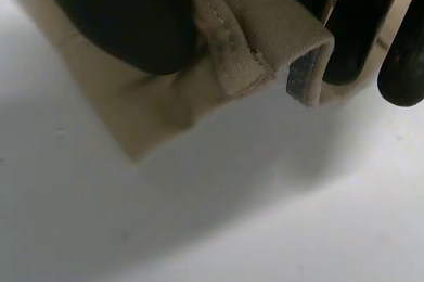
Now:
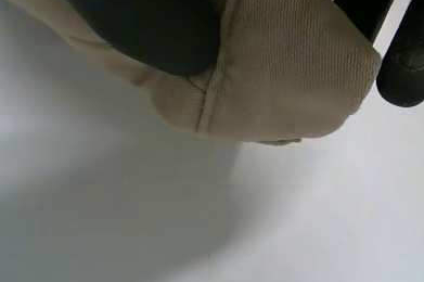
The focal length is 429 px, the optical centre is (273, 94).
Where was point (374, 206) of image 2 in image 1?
out of view
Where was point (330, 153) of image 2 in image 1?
out of view
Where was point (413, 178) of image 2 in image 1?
out of view
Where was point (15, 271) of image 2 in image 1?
[298, 132]
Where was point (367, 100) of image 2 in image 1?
out of view
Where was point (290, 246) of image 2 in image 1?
out of view
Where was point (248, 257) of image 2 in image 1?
out of view
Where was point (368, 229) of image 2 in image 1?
out of view
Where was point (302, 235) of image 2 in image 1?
out of view
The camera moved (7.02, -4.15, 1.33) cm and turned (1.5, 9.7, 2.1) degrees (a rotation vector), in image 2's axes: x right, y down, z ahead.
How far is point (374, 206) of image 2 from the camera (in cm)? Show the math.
Same point in image 1: out of view, so can't triangulate
Estimated depth ~ 29.5 cm
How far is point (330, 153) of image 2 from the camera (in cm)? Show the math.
Same point in image 1: out of view, so can't triangulate
Estimated depth ~ 29.5 cm
